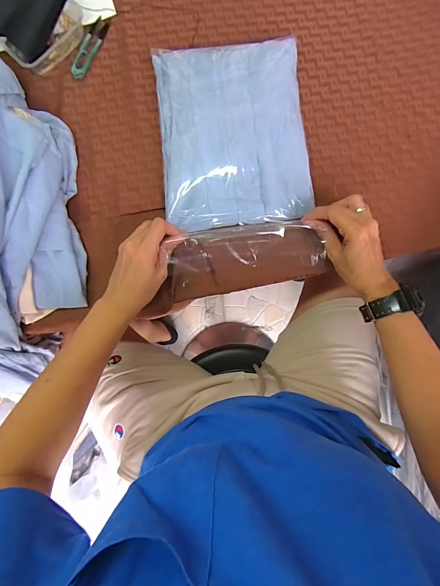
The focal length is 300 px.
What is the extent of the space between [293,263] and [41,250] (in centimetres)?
35.0

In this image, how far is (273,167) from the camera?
1.380ft

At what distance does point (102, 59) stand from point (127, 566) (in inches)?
24.27

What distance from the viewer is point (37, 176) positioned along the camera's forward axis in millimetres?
387

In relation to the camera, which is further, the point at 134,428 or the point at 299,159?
the point at 134,428

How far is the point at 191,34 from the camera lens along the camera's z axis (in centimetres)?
46.3

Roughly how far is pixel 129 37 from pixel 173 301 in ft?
1.363

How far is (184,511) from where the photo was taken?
0.793ft

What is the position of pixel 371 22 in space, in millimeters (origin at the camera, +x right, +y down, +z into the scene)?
(234, -417, 461)

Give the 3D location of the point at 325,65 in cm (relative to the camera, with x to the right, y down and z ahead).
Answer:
(16.3, -34.9, 45.9)

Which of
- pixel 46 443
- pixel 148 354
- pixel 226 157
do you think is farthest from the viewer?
pixel 148 354

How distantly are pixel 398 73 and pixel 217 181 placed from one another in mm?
331

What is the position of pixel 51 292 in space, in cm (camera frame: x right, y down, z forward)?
(-23.6, -0.1, 41.9)

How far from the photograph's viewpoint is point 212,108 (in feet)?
1.363

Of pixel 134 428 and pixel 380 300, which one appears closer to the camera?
pixel 380 300

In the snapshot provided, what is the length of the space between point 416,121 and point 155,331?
755 mm

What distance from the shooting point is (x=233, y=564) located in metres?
0.201

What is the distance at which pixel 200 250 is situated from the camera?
435 millimetres

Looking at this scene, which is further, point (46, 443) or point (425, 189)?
point (425, 189)

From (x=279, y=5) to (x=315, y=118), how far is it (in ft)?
0.623

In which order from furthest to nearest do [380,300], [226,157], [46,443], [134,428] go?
[134,428] → [226,157] → [380,300] → [46,443]

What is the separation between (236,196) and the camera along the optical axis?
42.4 cm

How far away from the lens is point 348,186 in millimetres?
445
